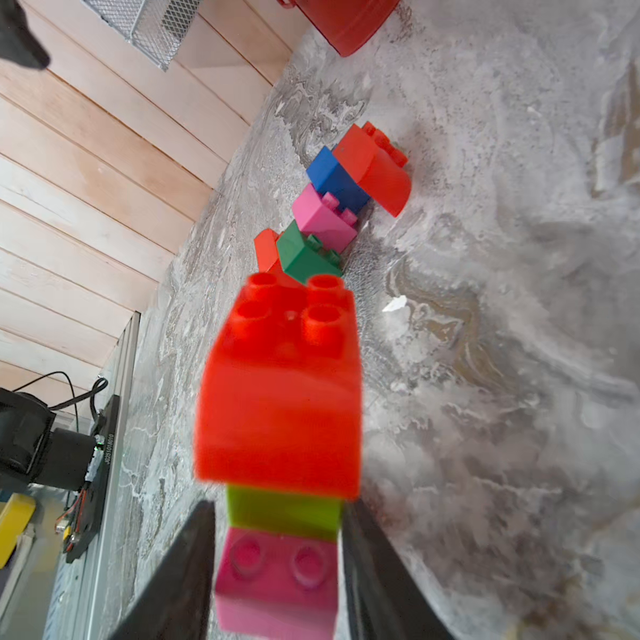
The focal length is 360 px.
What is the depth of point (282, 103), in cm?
46.3
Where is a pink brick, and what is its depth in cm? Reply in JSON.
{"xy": [275, 592], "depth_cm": 7.7}
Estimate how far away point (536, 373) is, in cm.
11.1
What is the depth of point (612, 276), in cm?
10.6
